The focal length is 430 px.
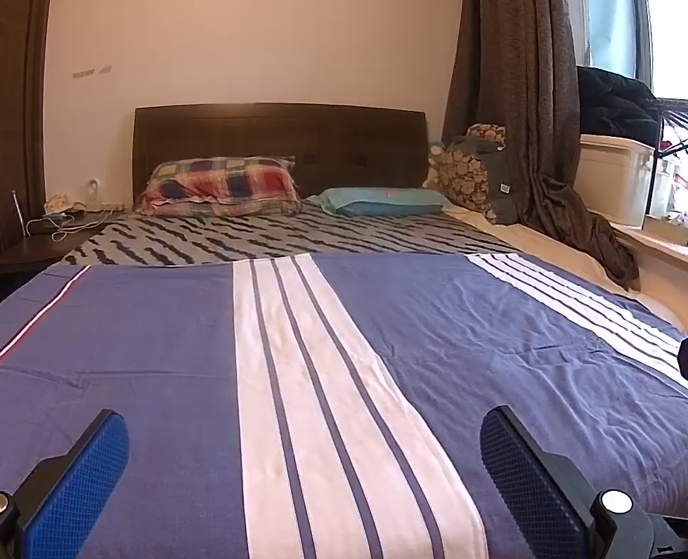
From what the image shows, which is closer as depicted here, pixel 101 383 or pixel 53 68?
pixel 101 383

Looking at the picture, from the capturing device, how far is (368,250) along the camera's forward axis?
1229mm

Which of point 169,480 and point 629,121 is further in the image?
point 629,121

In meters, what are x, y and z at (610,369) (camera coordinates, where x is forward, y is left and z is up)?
(0.584, -0.426, -0.138)

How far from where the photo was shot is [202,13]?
5.866 ft

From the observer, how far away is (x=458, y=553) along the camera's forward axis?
0.305 metres

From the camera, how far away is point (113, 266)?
0.988 meters

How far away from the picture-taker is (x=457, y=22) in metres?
2.045

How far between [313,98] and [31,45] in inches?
59.74

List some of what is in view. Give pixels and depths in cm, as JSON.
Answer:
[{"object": "bed", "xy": [180, 371], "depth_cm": 54.3}]

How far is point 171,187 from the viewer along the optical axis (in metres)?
1.630

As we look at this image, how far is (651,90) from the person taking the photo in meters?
1.658

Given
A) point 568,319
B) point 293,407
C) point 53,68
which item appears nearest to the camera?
point 293,407

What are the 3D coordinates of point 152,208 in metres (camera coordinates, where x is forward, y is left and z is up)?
(1.598, 0.762, 0.291)

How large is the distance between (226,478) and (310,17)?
7.107 ft

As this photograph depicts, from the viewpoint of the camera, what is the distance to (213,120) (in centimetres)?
191.4

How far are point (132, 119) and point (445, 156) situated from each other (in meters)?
1.573

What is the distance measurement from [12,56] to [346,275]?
189.8cm
